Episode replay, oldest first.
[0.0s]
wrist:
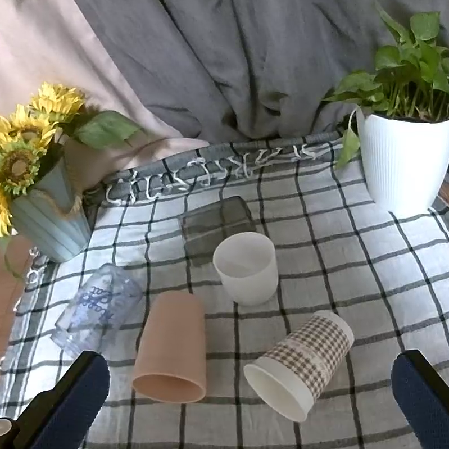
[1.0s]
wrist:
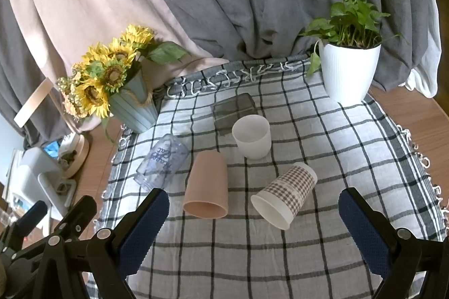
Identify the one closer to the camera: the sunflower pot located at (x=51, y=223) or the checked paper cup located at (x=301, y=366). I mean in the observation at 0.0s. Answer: The checked paper cup is nearer.
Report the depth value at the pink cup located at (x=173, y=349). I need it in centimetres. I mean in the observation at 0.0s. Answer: Close to 31.2 cm.
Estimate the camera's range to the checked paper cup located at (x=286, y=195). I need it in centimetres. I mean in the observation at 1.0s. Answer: The camera is 27.4 cm from the checked paper cup located at (x=286, y=195).
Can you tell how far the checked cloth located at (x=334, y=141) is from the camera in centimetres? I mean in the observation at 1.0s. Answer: It's about 39.1 cm away.
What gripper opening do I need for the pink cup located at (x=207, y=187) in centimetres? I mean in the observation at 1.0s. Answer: 6.7 cm, roughly.
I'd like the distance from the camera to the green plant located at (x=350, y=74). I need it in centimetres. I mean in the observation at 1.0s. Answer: It's roughly 38.1 cm from the lens.
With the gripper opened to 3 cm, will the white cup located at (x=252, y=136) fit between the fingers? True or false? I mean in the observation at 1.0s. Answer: false
